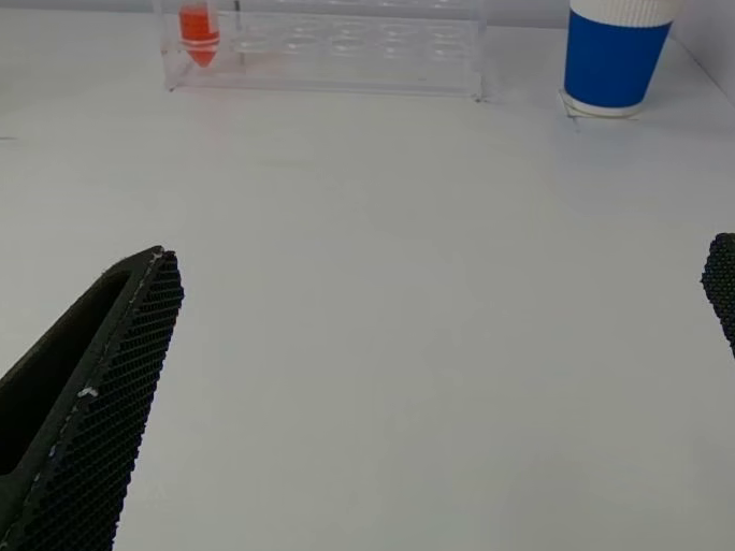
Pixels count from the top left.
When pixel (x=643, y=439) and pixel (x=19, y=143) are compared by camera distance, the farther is pixel (x=19, y=143).
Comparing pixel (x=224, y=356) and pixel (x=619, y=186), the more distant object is pixel (x=619, y=186).
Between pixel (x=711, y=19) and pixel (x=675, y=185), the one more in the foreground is pixel (x=675, y=185).
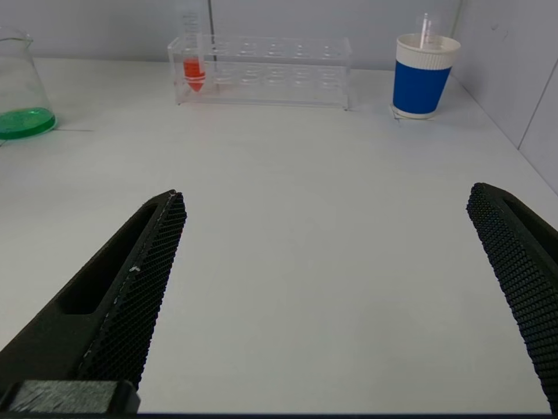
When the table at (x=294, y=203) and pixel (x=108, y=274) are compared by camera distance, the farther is the table at (x=294, y=203).
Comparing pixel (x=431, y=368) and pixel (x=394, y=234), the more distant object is pixel (x=394, y=234).
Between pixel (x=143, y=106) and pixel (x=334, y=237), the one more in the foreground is pixel (x=334, y=237).
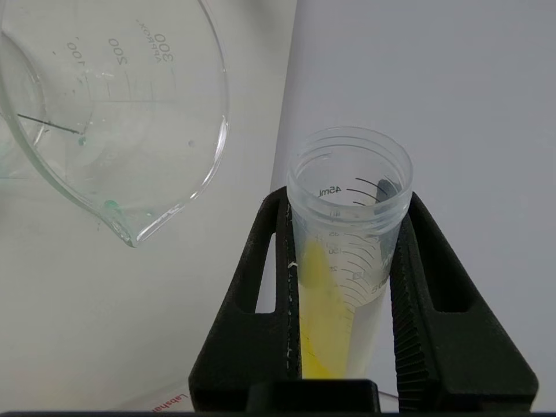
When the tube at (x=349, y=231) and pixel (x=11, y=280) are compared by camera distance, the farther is pixel (x=11, y=280).
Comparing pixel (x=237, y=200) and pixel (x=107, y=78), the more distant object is pixel (x=237, y=200).
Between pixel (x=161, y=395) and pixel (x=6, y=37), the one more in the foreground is pixel (x=6, y=37).
